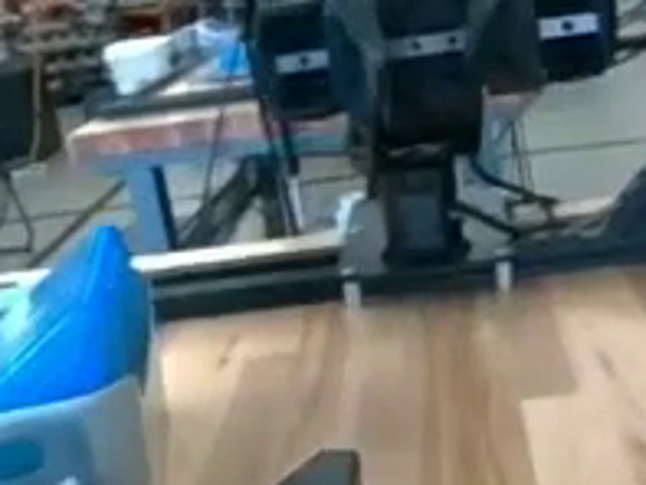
Prompt: distance camera pixel column 624, row 322
Response: 64.7 cm

Prompt: Find the real distance, not the image one, between pixel column 414, row 280 and pixel column 624, row 322.
Response: 16.8 cm

Prompt: Work out how far pixel column 227, row 122 is from the camera's viewpoint.
Response: 177.5 cm

Prompt: Kindly provide the distance between pixel column 168, row 231 and pixel column 227, row 122.
Response: 21.7 cm

